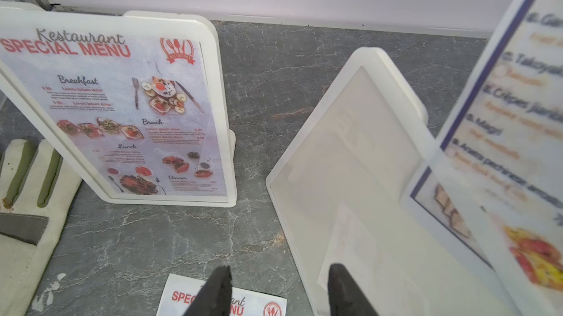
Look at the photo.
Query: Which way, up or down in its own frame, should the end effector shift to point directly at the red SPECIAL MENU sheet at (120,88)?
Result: up
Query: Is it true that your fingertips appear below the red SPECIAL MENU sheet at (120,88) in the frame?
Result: yes
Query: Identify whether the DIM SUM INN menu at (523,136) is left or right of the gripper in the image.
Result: right
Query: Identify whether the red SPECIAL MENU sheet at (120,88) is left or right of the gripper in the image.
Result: left
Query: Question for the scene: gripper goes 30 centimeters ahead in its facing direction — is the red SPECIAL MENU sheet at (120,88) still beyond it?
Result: no
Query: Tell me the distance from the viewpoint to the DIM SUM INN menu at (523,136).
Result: about 9.6 centimeters
